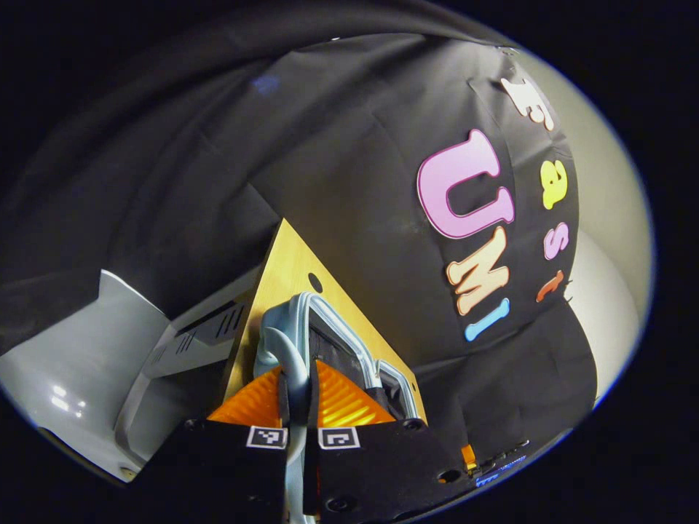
Operator: Give the depth of point (x=446, y=284) relative to the camera.
Robot: Approximately 29.9 in.
Operator: Can you tell me whether point (x=231, y=233) or point (x=158, y=158) is closer to the camera?
Robot: Point (x=158, y=158) is closer.
Operator: Along the viewing direction, how far away is point (x=359, y=99)?
Robot: Its depth is about 15.6 in.
Operator: depth of point (x=405, y=284)
Robot: The camera is 29.0 in from point (x=405, y=284).
Operator: Tell me how far it is between point (x=359, y=99) and point (x=405, y=284).
Robot: ~23.9 in
